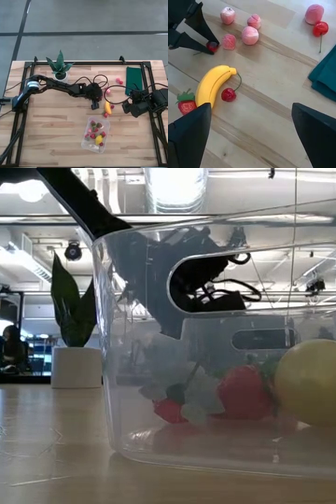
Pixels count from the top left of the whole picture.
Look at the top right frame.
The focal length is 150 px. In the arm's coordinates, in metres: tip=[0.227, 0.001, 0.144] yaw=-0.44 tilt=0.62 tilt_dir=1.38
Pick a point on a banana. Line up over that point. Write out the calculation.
Banana: pixel (213, 85)
Where the gripper would land: (264, 116)
Offset right in the image: about -0.083 m
Offset up in the image: about 0.050 m
Image right, in the arm's axes = (cos(yaw), sin(yaw)) = (cos(-0.44), sin(-0.44)) = (0.905, -0.426)
Image up, in the arm's axes = (-sin(yaw), cos(yaw)) = (0.426, 0.905)
Move = offset right * image right + offset up * image up = -0.083 * (0.905, -0.426) + 0.050 * (0.426, 0.905) = (-0.054, 0.081) m
Target = tip + move = (0.227, 0.001) + (-0.054, 0.081) = (0.173, 0.082) m
Length of the move = sqrt((-0.054)^2 + 0.081^2) = 0.097 m
Already lined up (within 0.02 m)? 0.097 >= 0.02, so no
